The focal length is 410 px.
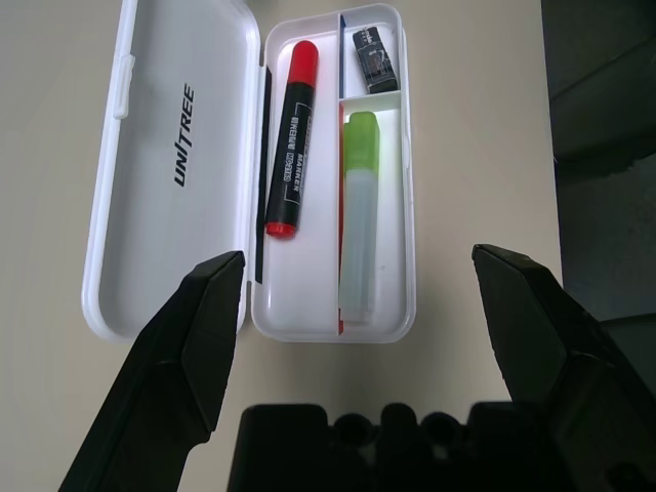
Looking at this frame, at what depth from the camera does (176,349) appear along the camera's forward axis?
7.9cm

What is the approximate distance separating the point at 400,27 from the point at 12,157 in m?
0.287

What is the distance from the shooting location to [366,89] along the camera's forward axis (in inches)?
9.48

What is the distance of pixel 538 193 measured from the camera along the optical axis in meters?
0.202

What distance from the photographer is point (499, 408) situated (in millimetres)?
68

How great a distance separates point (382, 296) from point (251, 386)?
0.085 m

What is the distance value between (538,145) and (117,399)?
0.707 ft

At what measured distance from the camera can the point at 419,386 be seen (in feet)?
0.640

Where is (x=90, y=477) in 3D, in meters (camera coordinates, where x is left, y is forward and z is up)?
(0.035, 0.060, -0.034)

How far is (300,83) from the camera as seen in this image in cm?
23.8

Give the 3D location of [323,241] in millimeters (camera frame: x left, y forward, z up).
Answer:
(3, 222, 4)

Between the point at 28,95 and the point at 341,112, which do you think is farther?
the point at 28,95

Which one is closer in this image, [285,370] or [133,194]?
[133,194]

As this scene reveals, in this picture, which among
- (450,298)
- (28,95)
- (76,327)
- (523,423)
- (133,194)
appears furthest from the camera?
(28,95)

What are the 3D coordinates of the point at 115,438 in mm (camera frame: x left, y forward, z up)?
(34, 64, -30)

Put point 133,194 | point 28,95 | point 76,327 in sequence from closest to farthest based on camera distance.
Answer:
point 133,194, point 76,327, point 28,95

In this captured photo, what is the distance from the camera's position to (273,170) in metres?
0.234

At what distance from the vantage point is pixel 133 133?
16.8 cm

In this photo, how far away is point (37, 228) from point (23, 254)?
0.79 inches

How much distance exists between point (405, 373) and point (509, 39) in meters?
0.194

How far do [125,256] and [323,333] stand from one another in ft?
0.335

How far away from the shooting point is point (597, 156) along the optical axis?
1.233ft

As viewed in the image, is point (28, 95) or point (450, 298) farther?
point (28, 95)
